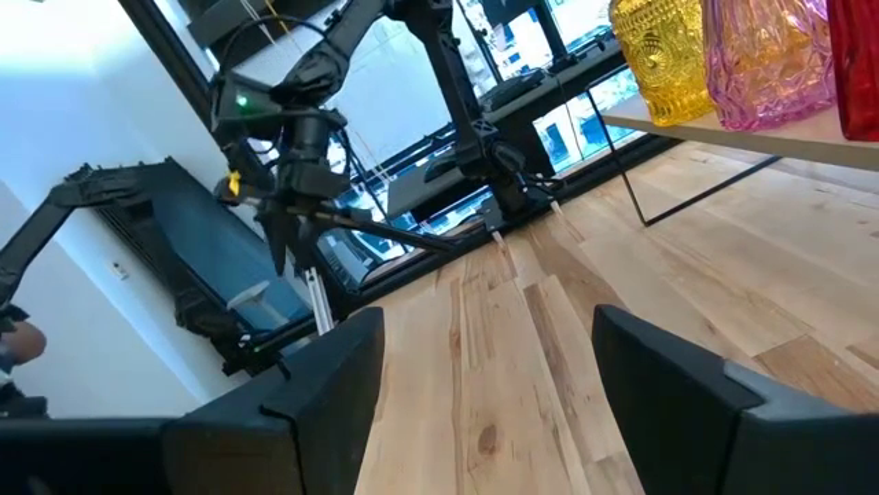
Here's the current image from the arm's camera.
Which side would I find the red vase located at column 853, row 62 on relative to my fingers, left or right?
Right!
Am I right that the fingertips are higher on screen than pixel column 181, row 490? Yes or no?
Yes.
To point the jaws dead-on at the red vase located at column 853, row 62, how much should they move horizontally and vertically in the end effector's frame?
The alignment correction needed for the red vase located at column 853, row 62 in gripper coordinates is 14.5 centimeters to the right and 6.3 centimeters up.
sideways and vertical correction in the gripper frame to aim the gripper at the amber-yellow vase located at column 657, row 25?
Go 13.6 centimeters to the right and 9.3 centimeters up.
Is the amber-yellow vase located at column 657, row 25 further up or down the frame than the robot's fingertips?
In the frame, the amber-yellow vase located at column 657, row 25 appears further up.
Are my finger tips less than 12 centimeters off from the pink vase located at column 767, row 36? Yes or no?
no
